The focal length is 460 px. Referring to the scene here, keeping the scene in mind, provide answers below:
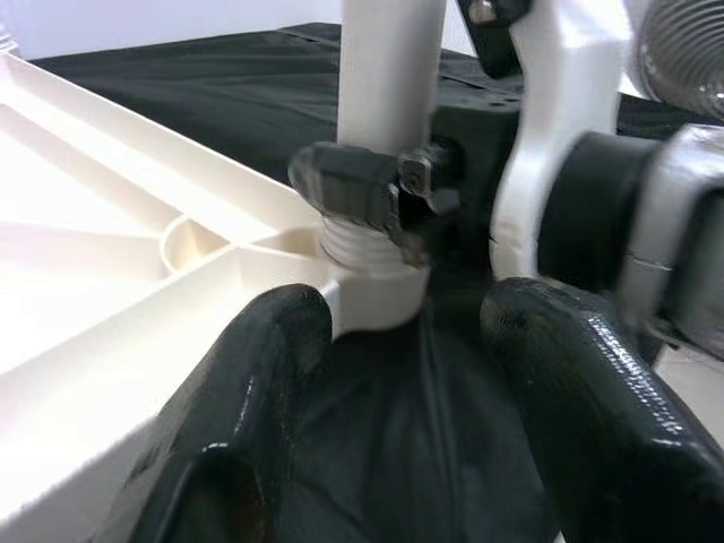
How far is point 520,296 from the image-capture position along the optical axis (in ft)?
0.27

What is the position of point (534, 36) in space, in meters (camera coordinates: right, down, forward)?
(0.039, -0.054, 0.106)

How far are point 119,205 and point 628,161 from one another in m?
0.24

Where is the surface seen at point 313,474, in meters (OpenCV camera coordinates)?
(-0.018, 0.072, 0.163)

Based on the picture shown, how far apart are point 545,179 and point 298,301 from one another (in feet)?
0.22

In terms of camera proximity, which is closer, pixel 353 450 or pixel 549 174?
pixel 549 174

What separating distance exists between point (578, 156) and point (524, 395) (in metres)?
0.07

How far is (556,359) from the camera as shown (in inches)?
2.71

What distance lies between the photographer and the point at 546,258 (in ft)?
0.39

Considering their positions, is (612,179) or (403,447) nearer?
(612,179)

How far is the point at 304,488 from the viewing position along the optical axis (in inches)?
6.27

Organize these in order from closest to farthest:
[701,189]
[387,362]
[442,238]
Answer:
[701,189] → [442,238] → [387,362]

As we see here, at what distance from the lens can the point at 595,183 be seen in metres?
0.11

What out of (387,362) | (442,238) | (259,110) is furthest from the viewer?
(259,110)

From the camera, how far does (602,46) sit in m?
0.11

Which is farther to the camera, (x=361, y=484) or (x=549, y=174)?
(x=361, y=484)

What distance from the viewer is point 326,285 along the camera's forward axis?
0.18 m

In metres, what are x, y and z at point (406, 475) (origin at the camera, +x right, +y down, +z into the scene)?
(0.015, 0.073, 0.165)

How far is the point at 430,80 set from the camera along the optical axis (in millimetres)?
171

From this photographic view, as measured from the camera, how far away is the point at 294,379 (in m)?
0.08

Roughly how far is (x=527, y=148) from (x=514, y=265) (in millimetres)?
29

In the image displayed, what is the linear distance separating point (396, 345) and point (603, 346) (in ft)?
0.49

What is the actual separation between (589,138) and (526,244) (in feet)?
0.10
